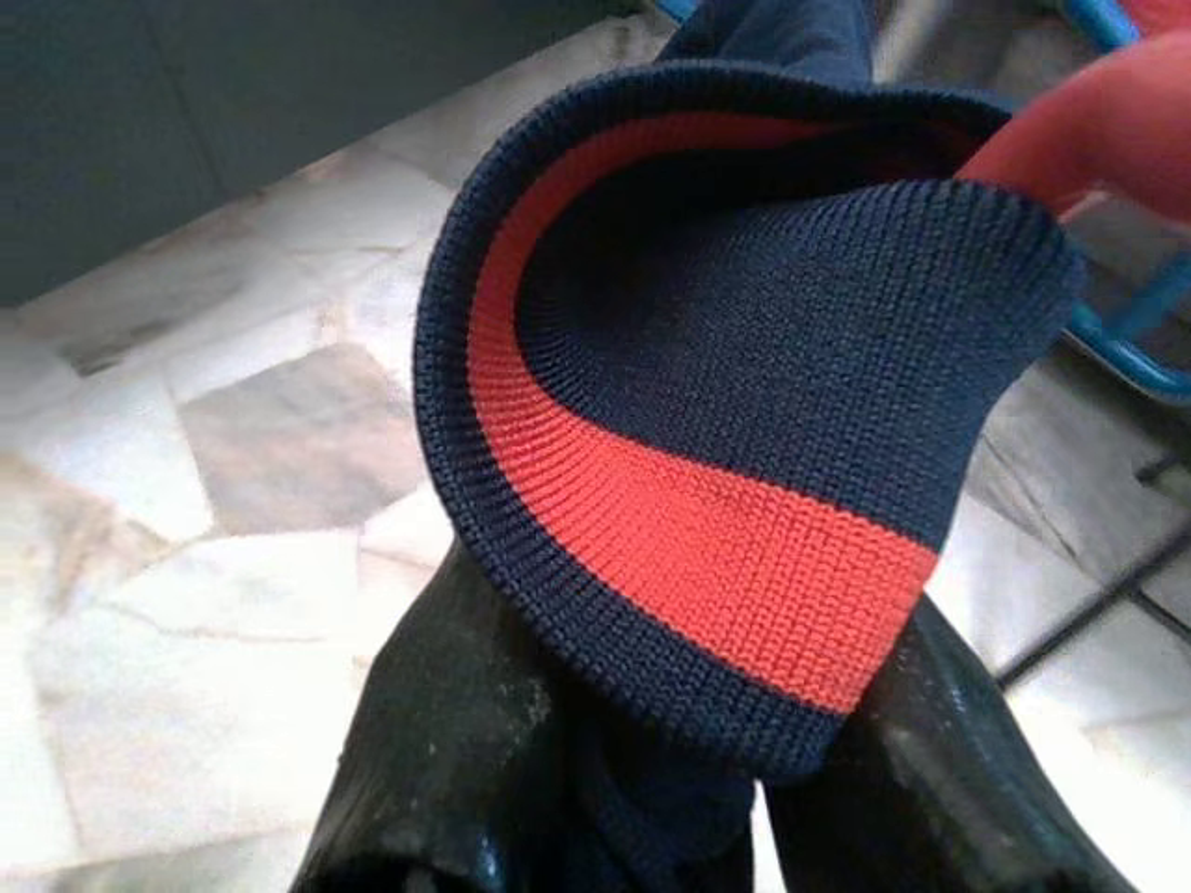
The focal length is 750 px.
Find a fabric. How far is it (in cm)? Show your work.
Location: (726, 324)
Opposite edges: (455, 208), (960, 477)
Size in pixels = sqrt((960 - 455)^2 + (477 - 208)^2) = 572 px
Physical size ≈ 4.5 cm
Distance = focal length * physical size / size in pixels = 750 * 4.5 / 572 = 5.9 cm
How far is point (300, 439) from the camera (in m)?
0.834
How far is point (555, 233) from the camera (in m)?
0.067
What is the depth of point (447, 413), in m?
0.061
